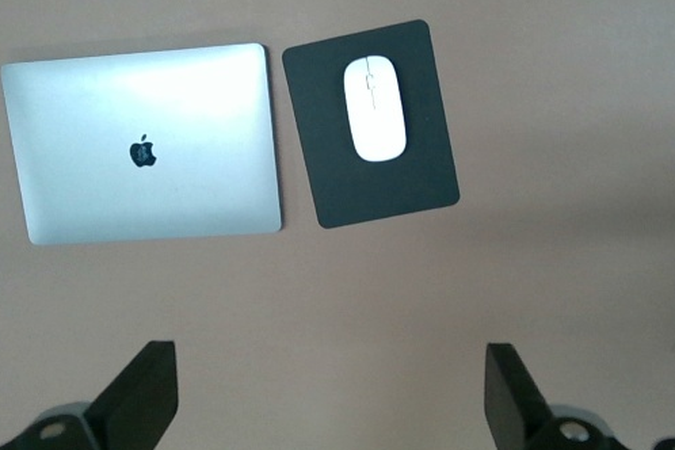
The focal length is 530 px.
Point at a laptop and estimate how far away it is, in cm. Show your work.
Position in the image: (144, 145)
Edge pixels: (15, 158), (273, 136)
Apparent size = √((273 - 15)² + (158 - 136)²) = 259 px
Actual size ≈ 30.5 cm
Depth = focal length · actual size / apparent size = 530 · 30.5 / 259 = 62.4 cm
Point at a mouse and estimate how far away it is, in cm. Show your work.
Position in the image: (376, 114)
Edge pixels: (366, 57), (383, 160)
Apparent size = √((383 - 366)² + (160 - 57)²) = 104 px
Actual size ≈ 11.3 cm
Depth = focal length · actual size / apparent size = 530 · 11.3 / 104 = 57.6 cm
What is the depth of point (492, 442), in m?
0.64
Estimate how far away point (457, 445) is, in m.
0.64
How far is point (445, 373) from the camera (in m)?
0.62
